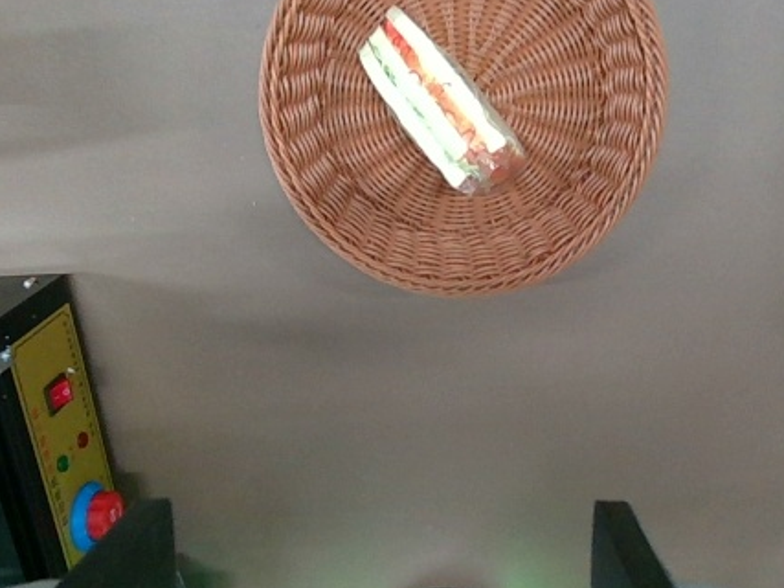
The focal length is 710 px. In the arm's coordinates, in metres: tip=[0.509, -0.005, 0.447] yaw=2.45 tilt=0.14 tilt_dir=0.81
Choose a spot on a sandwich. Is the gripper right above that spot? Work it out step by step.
Sandwich: pixel (437, 101)
Where the gripper would land: (428, 185)
Offset right in the image ~ 0.009 m
Offset up in the image ~ 0.071 m
Image right, in the arm's axes = (cos(yaw), sin(yaw)) = (cos(2.45), sin(2.45)) = (-0.770, 0.638)
Image up, in the arm's axes = (-sin(yaw), cos(yaw)) = (-0.638, -0.770)
Move = offset right * image right + offset up * image up = 0.009 * (-0.770, 0.638) + 0.071 * (-0.638, -0.770) = (-0.052, -0.049) m
Goal = tip + move = (0.509, -0.005) + (-0.052, -0.049) = (0.457, -0.054) m
Length of the move = sqrt((-0.052)**2 + (-0.049)**2) = 0.071 m
Lined up (within 0.02 m)? 0.071 >= 0.02, so no
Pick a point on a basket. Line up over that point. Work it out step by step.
Basket: pixel (346, 201)
Where the gripper would land: (428, 185)
Offset right in the image ~ -0.066 m
Offset up in the image ~ -0.010 m
Image right, in the arm's axes = (cos(yaw), sin(yaw)) = (cos(2.45), sin(2.45)) = (-0.770, 0.638)
Image up, in the arm's axes = (-sin(yaw), cos(yaw)) = (-0.638, -0.770)
Move = offset right * image right + offset up * image up = -0.066 * (-0.770, 0.638) + (-0.010) * (-0.638, -0.770) = (0.057, -0.034) m
Goal = tip + move = (0.509, -0.005) + (0.057, -0.034) = (0.566, -0.039) m
Length of the move = sqrt(0.057**2 + (-0.034)**2) = 0.066 m
Lined up before the move (within 0.02 m)? 0.066 >= 0.02, so no
